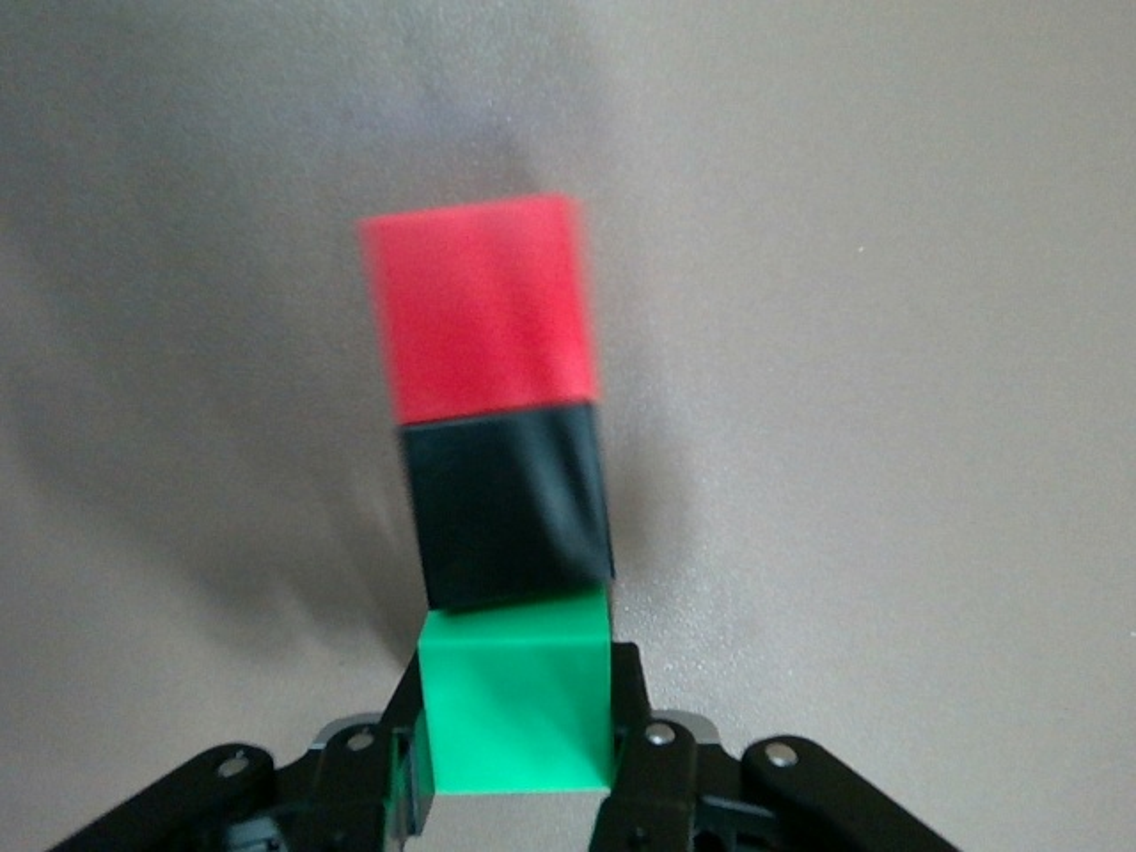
1. Measure the width of the small bright green cube at (519, 673) from the image. Measure in mm. No need to be exact. Just the number.
33
